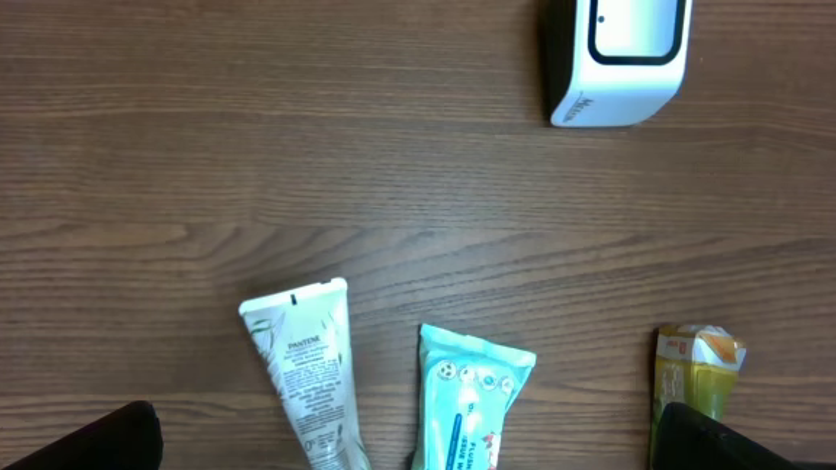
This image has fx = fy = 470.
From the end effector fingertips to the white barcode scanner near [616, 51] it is thirty-four centimetres.
